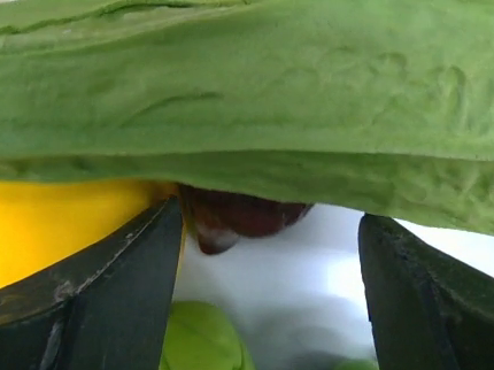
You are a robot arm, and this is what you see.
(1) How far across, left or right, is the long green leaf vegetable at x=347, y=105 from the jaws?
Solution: right 0.017m
